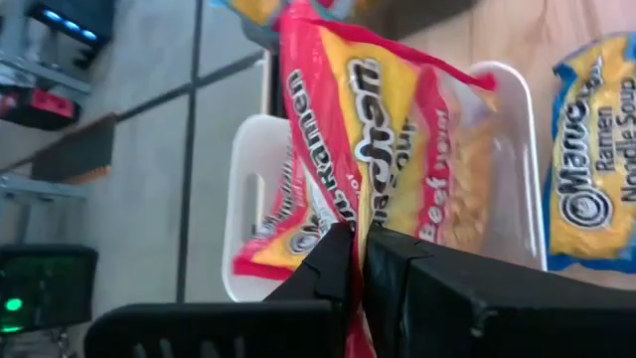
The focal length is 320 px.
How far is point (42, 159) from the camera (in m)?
2.859
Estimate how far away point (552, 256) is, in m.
0.182
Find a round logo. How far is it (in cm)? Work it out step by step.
Position in the image: (586, 205)
Endpoints: (581, 191), (592, 226)
Span in the image = √((592 − 581)² + (226 − 191)²) = 37 px
Actual span ≈ 1.9 cm
Depth = focal length × actual span ÷ span in the image = 320 × 1.9 ÷ 37 = 16.4 cm
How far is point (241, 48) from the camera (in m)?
1.597
